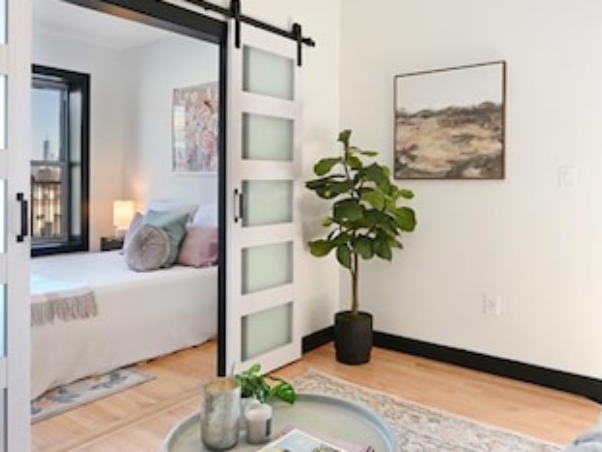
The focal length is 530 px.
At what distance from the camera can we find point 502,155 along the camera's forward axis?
3251mm

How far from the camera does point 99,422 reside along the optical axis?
107 inches

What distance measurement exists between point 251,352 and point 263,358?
0.34 ft

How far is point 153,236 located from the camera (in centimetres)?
396

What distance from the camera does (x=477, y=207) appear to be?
3397mm

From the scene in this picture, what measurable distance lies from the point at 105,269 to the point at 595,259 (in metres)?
3.25

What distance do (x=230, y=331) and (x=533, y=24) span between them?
2.56m

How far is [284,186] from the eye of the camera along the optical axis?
3.54 meters

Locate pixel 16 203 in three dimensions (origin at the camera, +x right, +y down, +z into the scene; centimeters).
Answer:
(-112, -9, 206)

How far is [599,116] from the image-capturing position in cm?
289

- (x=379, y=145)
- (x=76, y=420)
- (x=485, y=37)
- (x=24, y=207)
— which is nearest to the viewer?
(x=24, y=207)

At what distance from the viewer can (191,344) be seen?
385cm

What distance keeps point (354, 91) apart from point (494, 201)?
52.2 inches

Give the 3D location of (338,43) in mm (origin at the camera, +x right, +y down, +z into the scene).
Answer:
(288, -1411, 3939)

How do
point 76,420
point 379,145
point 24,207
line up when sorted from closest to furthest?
point 24,207 → point 76,420 → point 379,145

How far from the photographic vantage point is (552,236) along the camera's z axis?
312cm

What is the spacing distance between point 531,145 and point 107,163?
4.18m

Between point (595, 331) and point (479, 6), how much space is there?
6.76 feet

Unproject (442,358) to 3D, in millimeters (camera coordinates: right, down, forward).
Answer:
(945, 868, 3605)

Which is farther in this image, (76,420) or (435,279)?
(435,279)

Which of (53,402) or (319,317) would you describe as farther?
(319,317)

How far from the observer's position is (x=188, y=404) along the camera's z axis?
2.95 metres

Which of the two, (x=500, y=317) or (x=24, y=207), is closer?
(x=24, y=207)
